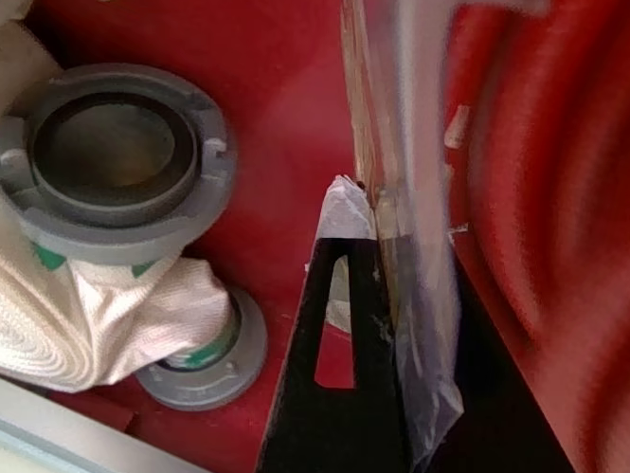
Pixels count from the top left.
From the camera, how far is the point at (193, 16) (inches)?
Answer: 10.9 inches
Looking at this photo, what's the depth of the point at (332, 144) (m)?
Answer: 0.318 metres
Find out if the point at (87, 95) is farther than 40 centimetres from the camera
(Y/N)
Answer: N
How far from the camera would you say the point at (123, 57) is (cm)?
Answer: 31.1 centimetres
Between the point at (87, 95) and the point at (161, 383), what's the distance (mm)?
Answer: 246 millimetres
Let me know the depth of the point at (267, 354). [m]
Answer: 0.497 metres
